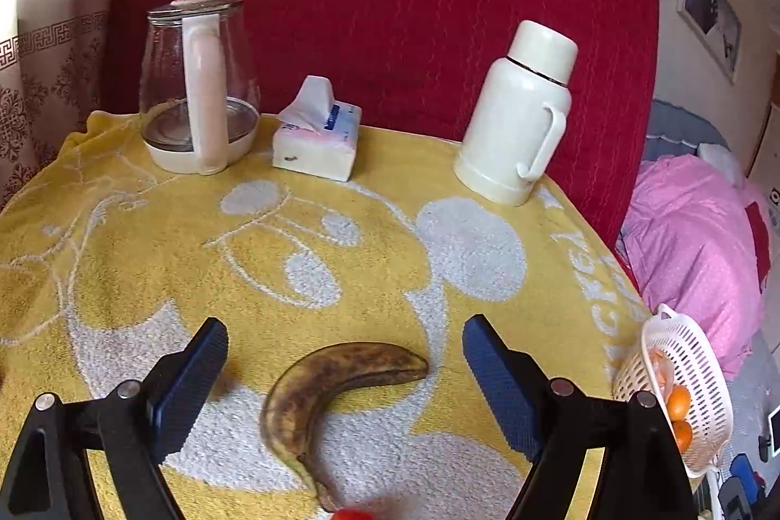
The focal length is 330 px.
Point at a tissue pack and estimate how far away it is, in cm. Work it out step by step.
Position in the image: (316, 136)
Endpoints: (279, 117), (357, 135)
Span in the image = √((357 − 279)² + (135 − 117)²) = 80 px
True span ≈ 9.2 cm
Distance from the camera = focal length × true span ÷ span in the image = 330 × 9.2 ÷ 80 = 37.9 cm
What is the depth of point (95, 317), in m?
0.190
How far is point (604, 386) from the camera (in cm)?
21.5
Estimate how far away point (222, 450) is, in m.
0.154
